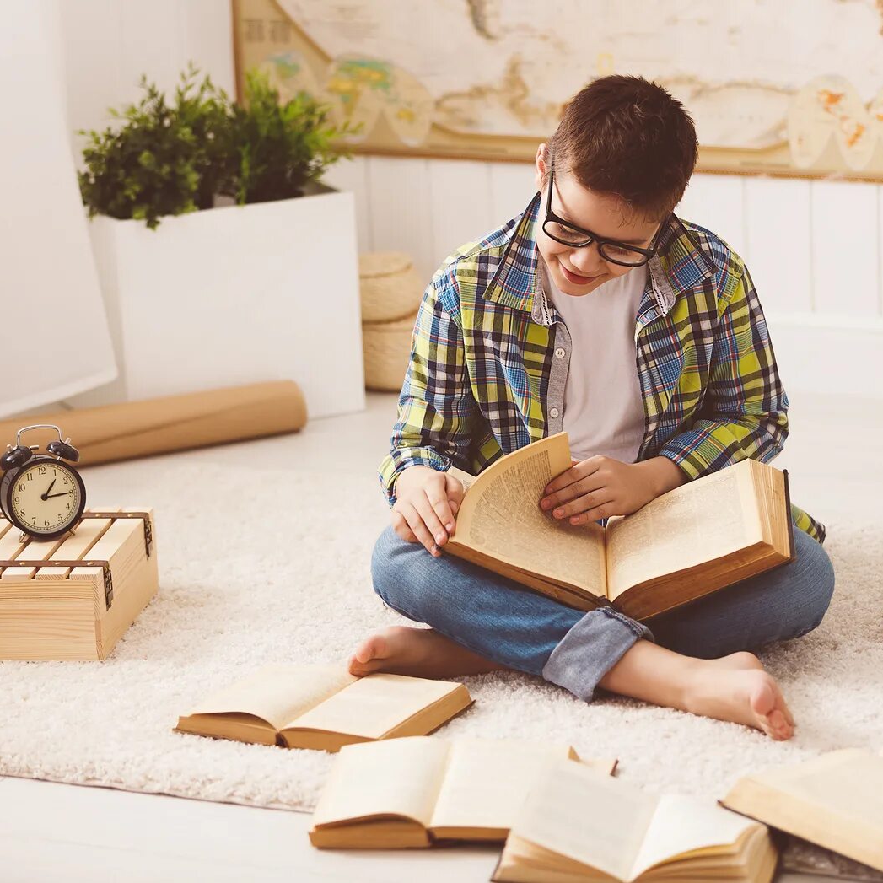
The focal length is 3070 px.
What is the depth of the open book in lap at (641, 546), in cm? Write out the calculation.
Edges: (460, 504), (794, 555)
True size ≈ 32.6 cm
Size in pixels = √((794 - 460)² + (555 - 504)²) = 338 px
Distance = focal length · true size / size in pixels = 3070 · 32.6 / 338 = 296.1 cm
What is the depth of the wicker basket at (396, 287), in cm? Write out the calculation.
Edges: (391, 251), (391, 321)
True size ≈ 9.9 cm
Size in pixels = 321 - 251 = 70 px
Distance = focal length · true size / size in pixels = 3070 · 9.9 / 70 = 434.2 cm
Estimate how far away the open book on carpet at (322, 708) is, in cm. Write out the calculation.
Edges: (176, 729), (471, 697)
True size ≈ 28.5 cm
Size in pixels = √((471 - 176)² + (729 - 697)²) = 297 px
Distance = focal length · true size / size in pixels = 3070 · 28.5 / 297 = 294.6 cm
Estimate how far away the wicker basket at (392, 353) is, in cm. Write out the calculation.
Edges: (388, 321), (388, 392)
True size ≈ 9.9 cm
Size in pixels = 392 - 321 = 71 px
Distance = focal length · true size / size in pixels = 3070 · 9.9 / 71 = 428.1 cm
